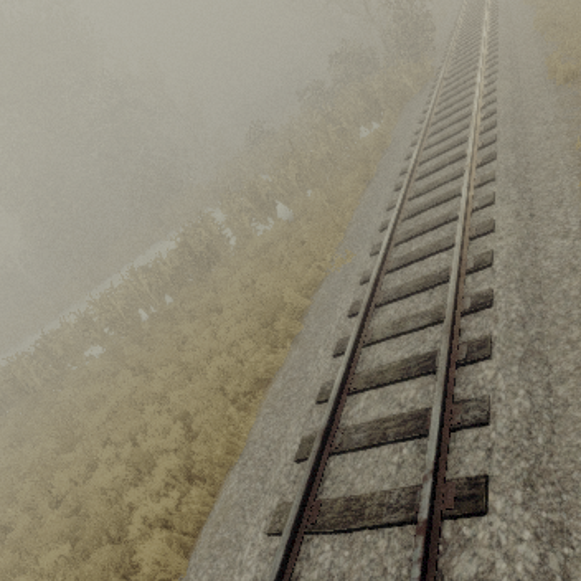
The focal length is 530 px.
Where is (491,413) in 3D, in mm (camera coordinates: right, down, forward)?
(2068, 1282, 5394)

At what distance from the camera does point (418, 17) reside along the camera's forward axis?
89.3 ft

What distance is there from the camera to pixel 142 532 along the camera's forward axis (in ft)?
25.4

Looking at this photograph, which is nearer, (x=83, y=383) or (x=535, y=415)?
(x=535, y=415)

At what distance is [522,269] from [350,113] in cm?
1920

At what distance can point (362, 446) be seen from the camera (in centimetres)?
604

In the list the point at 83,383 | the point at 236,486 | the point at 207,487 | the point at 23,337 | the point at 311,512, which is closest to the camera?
the point at 311,512

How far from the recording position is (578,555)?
3.92 meters

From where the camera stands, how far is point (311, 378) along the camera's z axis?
8243 mm

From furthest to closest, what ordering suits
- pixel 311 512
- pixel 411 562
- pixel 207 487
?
pixel 207 487
pixel 311 512
pixel 411 562

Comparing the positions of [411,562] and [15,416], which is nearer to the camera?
[411,562]

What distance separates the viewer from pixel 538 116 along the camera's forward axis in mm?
11984

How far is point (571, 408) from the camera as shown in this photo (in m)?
5.05

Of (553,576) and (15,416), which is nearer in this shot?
(553,576)

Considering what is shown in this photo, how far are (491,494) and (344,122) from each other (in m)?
20.3

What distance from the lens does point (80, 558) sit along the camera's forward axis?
8542 millimetres

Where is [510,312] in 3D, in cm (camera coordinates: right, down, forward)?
(274, 30, 659)

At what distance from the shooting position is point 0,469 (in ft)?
46.0

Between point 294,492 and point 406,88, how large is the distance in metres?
21.7

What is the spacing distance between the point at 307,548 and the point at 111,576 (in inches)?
149

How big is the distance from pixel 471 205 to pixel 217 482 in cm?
654

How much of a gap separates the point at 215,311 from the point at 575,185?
1003cm
